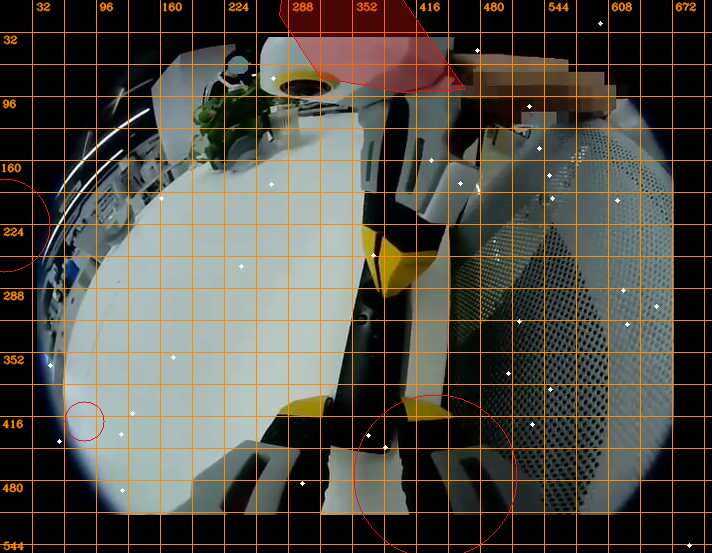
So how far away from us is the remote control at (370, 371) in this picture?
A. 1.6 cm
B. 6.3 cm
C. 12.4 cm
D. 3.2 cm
C. 12.4 cm
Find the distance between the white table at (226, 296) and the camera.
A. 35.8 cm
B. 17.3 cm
B. 17.3 cm
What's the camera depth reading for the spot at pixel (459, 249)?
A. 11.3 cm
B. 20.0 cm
B. 20.0 cm
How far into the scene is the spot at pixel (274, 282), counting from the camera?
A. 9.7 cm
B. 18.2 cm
B. 18.2 cm
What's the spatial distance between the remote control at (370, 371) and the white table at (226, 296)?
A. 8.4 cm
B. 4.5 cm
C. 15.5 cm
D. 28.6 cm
C. 15.5 cm
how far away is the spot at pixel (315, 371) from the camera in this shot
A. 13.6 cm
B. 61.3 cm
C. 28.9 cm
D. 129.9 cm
A. 13.6 cm
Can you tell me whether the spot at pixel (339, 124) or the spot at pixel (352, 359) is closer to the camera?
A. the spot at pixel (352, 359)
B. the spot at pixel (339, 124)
A. the spot at pixel (352, 359)
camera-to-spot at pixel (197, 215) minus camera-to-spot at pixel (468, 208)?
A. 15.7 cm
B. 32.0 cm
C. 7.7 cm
C. 7.7 cm
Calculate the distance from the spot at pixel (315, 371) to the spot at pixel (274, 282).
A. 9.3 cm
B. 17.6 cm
A. 9.3 cm
